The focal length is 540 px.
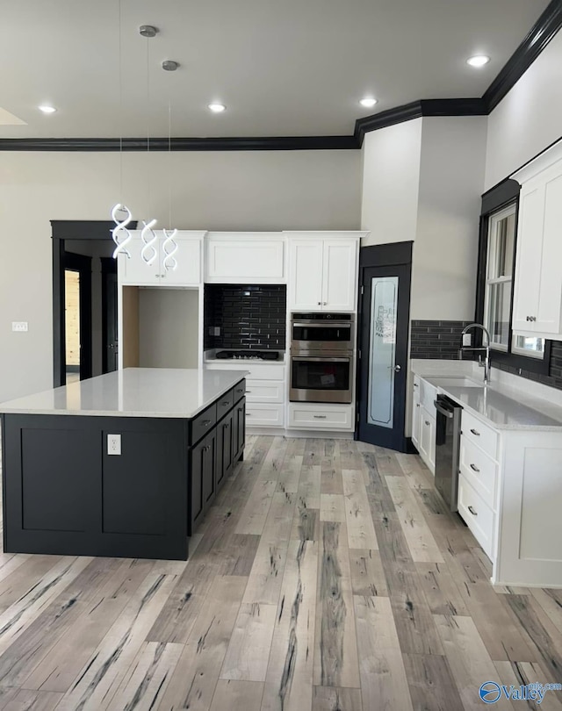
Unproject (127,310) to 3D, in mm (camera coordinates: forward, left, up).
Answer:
(6527, 1840, 543)

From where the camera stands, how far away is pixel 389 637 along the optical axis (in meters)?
2.37

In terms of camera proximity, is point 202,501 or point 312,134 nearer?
point 202,501

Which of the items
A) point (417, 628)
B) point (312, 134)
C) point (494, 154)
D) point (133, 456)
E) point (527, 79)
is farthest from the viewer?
point (312, 134)

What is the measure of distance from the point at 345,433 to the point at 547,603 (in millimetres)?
3537

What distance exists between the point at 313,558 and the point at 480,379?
264 cm

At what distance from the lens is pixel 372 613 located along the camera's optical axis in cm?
257

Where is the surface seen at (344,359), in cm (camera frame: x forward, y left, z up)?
(591, -69, -4)

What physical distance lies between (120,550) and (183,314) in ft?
13.9

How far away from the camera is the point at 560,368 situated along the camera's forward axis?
344 centimetres

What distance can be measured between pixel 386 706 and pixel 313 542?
1.42 m

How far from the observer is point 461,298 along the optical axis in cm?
535

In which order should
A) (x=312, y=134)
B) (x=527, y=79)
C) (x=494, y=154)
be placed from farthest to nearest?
(x=312, y=134)
(x=494, y=154)
(x=527, y=79)

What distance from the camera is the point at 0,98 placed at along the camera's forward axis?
17.6 ft

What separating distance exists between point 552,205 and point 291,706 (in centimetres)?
270

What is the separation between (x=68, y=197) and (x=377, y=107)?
383 centimetres

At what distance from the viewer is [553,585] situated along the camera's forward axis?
2.84 m

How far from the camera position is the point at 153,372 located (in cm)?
474

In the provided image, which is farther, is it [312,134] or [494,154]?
[312,134]

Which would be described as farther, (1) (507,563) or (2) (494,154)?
(2) (494,154)

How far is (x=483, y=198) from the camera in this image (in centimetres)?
516

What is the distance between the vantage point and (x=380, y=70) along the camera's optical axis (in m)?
4.56

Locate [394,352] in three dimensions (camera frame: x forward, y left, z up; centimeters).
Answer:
(559, -117, 3)
